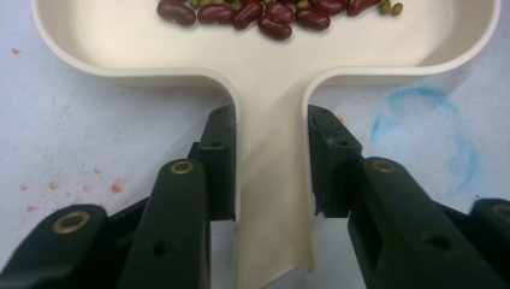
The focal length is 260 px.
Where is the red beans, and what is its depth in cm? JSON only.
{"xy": [267, 18], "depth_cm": 10.3}
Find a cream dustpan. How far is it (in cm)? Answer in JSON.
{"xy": [265, 78], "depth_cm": 10.4}
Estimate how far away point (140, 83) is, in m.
0.10
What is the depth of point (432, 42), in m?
0.11
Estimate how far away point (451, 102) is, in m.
0.11
